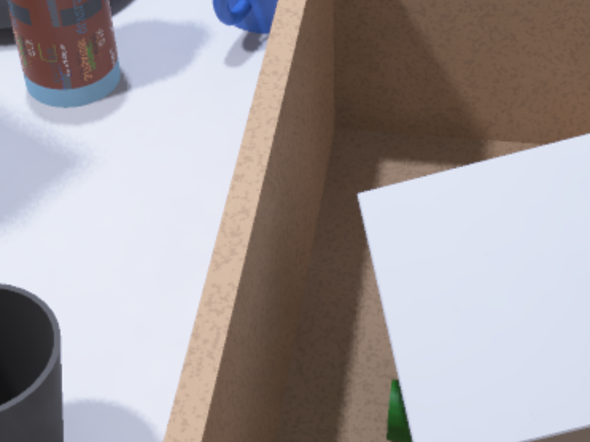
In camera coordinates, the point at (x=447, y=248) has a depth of 59.8 cm.
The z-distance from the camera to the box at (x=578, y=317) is 56.5 cm.
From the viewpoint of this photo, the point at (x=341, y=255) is 76.5 cm away.
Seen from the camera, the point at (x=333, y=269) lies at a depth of 75.7 cm.
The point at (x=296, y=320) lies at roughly 72.3 cm from the camera.
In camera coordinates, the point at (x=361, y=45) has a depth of 79.2 cm.
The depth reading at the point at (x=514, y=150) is 82.2 cm.
